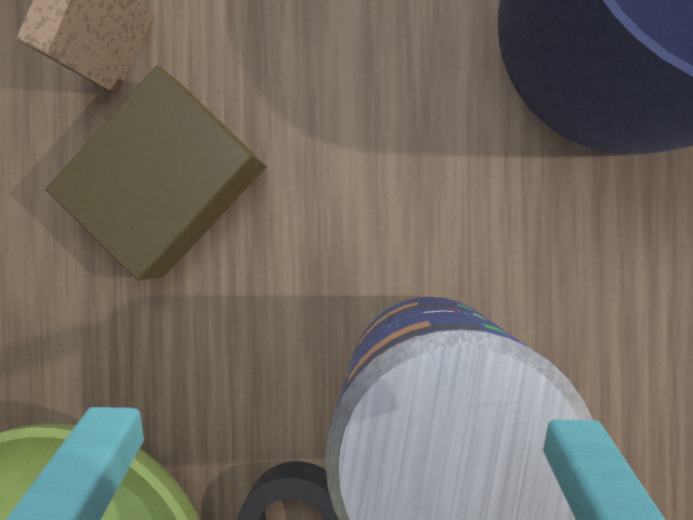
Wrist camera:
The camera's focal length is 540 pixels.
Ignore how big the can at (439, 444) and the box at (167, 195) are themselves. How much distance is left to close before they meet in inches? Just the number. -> 3.4
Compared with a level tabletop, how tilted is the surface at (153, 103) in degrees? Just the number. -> 0
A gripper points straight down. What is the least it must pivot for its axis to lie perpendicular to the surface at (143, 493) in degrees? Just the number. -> 30
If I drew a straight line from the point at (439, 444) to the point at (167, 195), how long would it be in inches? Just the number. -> 6.0
